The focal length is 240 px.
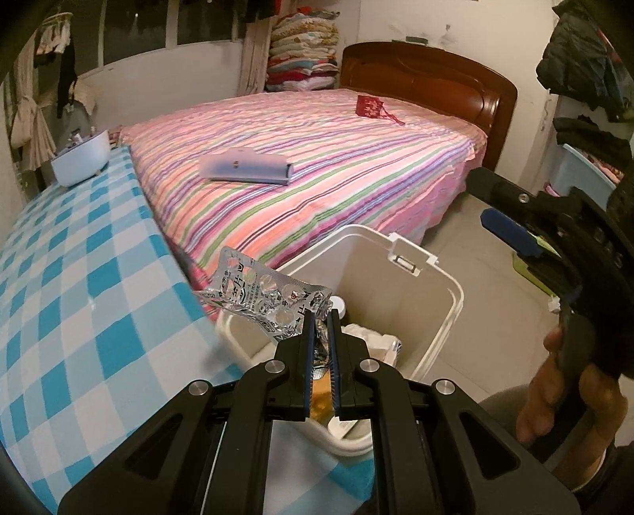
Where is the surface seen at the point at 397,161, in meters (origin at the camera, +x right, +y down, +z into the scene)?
(0.194, -0.240, 0.541)

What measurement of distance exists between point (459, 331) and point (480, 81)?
1.897m

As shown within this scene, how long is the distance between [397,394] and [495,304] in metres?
1.029

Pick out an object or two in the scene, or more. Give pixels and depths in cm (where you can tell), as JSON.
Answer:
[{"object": "pink striped sheet", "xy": [317, 166], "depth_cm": 44.5}, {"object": "flat lavender case", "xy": [247, 171], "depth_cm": 35.8}, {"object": "cream bin", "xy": [436, 317], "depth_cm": 27.1}, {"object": "blue-and-white checked cloth", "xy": [71, 285]}, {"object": "pale blue bowl-shaped container", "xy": [81, 162]}, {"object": "small red pouch", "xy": [370, 106], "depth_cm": 89.6}]

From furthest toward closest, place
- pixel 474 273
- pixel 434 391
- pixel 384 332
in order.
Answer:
1. pixel 474 273
2. pixel 384 332
3. pixel 434 391

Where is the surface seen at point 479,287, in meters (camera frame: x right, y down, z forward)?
(0.682, 0.112, 0.869)

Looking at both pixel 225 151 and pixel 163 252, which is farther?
pixel 225 151

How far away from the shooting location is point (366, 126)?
766 millimetres

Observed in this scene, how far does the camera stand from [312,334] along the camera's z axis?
0.104 metres

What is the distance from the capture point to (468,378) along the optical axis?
58.3cm

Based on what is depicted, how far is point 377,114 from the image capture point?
0.930m

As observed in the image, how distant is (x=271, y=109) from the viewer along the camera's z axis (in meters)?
0.916

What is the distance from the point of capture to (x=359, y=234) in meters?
0.310

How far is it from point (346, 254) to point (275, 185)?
6.48 inches

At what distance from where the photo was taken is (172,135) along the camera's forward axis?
64.1 cm

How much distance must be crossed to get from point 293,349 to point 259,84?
2984 mm

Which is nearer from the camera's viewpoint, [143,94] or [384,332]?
[384,332]

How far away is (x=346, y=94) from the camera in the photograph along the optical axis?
1616 millimetres
